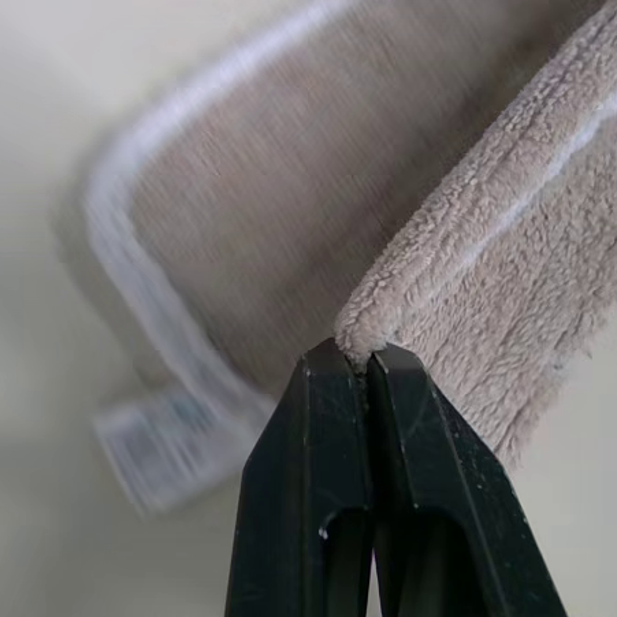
Estimate the offset from the camera to the small white tag in cm, expressed along x right, y down, z forward. -> [-3.6, 2.6, 12.6]
